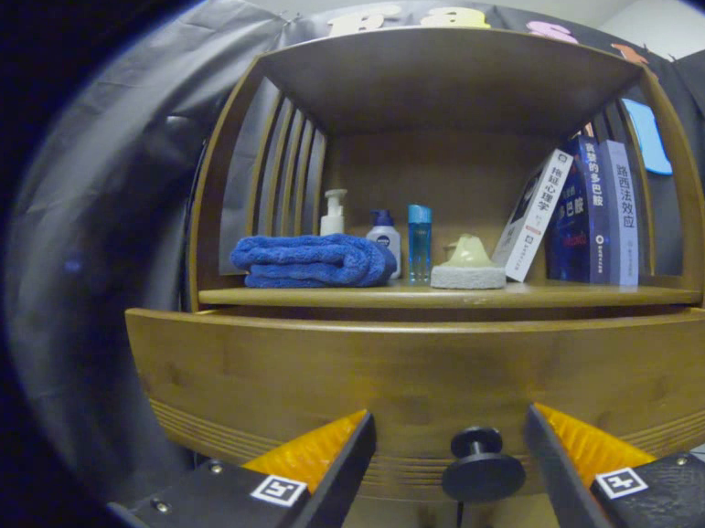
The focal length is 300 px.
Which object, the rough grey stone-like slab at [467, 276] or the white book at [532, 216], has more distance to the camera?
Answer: The white book
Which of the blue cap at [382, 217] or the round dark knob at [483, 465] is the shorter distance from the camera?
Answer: The round dark knob
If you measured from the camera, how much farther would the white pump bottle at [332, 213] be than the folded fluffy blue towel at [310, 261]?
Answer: Around 24.3 cm
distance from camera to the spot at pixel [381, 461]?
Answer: Around 13.9 cm
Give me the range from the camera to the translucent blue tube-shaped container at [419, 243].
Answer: Around 48.8 cm
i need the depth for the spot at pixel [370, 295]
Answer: Around 24.0 cm
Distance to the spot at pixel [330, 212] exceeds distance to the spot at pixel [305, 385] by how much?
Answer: Around 39.9 cm
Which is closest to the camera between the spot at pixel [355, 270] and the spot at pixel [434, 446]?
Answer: The spot at pixel [434, 446]
